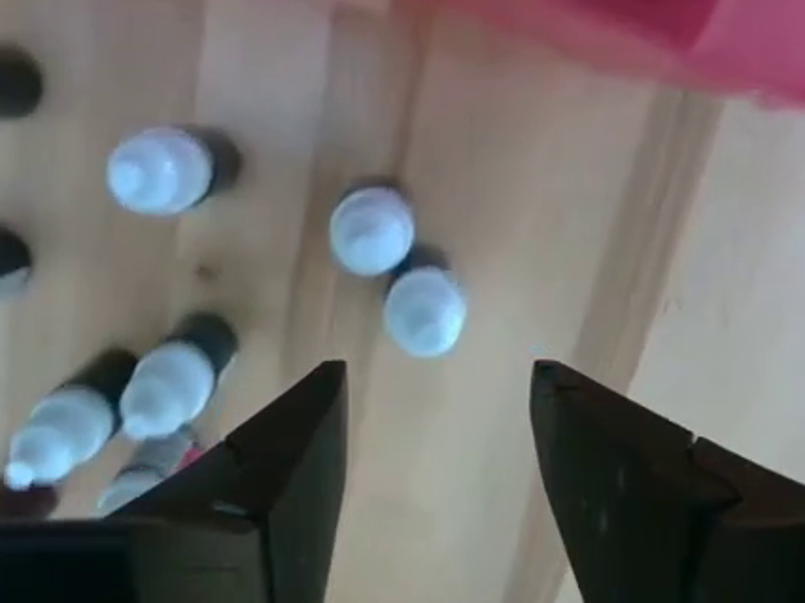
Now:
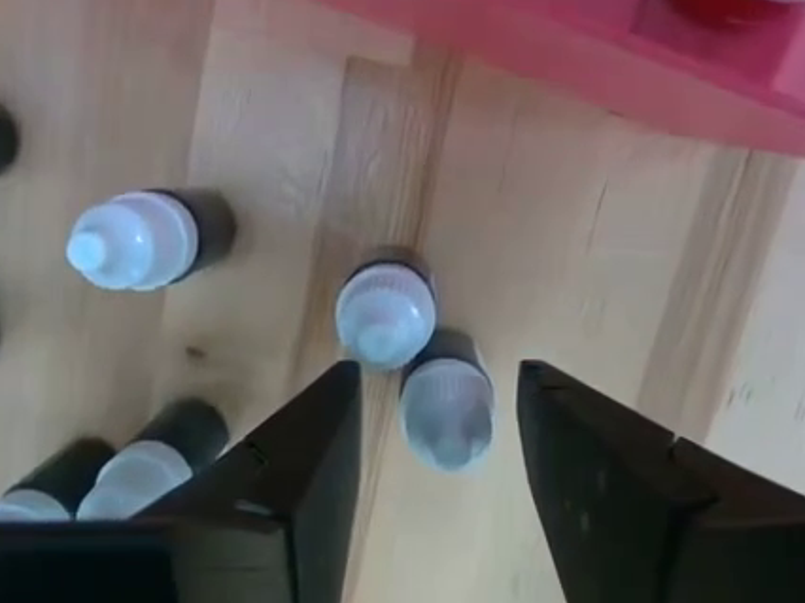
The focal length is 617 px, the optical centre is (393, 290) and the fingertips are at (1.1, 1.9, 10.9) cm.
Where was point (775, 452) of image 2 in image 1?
[704, 350]
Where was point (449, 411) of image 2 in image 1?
[427, 306]
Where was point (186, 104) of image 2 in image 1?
[191, 51]
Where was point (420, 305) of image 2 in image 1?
[401, 225]
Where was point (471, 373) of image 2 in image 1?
[447, 279]
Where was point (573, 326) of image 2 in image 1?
[534, 243]
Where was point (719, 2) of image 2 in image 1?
out of view
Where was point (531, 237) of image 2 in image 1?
[499, 165]
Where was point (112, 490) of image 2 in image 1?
[150, 380]
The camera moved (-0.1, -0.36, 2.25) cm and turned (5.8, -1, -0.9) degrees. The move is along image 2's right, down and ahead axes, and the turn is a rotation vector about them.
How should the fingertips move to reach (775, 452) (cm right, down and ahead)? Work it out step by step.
Same point in image 1: (704, 350)
Lens distortion: small
Corrected for the turn = (704, 350) rotated by (-5.8, 1, 0.9) degrees = (721, 420)
Parallax in x = 721 - 775 = -54 px
Pixels from centre = 721 - 393 = 328 px
Depth = (focal length × move right - pixels from centre × move ahead) / parallax = (617 × (-0.1) - 328 × 2.25) / (-54) = (-61.7 - 738) / (-54) = -799.7 / (-54) = 14.8 cm
Right of the camera ≈ 9.3 cm
Down from the camera ≈ 4.0 cm
Offset = (right, down, depth) - fingertips = (9.3, 4.0, 14.8) - (1.1, 1.9, 10.9) = (8.2, 2.1, 3.9) cm
Would closing now pinch that exact spot? no
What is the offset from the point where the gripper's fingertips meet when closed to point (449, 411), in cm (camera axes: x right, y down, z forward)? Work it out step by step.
Same point in image 1: (427, 306)
Lens distortion: small
Corrected for the turn = (427, 306) rotated by (-5.8, 1, 0.9) degrees = (437, 370)
Parallax in y = 370 - 411 = -41 px
Pixels from centre = 370 - 290 = 80 px
Depth = (focal length × move down - pixels from centre × move ahead) / parallax = (617 × (-0.36) - 80 × 2.25) / (-41) = (-222.12 - 180) / (-41) = -402.12 / (-41) = 9.8 cm
Right of the camera = (x - centre x) × depth / focal length = (449 - 393) × 9.8 / 617 = 0.9 cm
Down from the camera = (y - centre y) × depth / focal length = (411 - 290) × 9.8 / 617 = 1.9 cm
Offset = (right, down, depth) - fingertips = (0.9, 1.9, 9.8) - (1.1, 1.9, 10.9) = (-0.2, 0.0, -1.1) cm
Would closing now pinch that exact spot? yes
